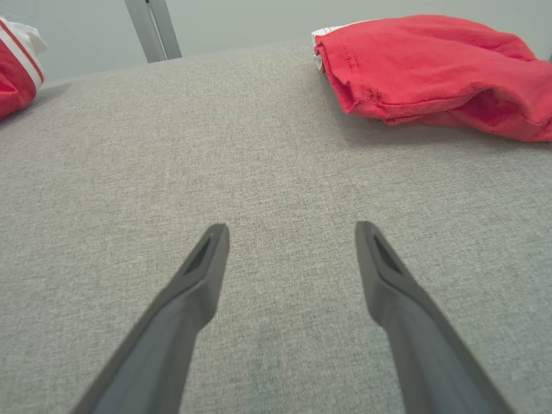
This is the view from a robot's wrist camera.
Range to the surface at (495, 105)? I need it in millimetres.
189
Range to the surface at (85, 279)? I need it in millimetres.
163
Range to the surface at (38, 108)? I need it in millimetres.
302
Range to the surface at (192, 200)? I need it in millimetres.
193
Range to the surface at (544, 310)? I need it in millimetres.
138
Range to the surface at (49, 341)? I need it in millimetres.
145
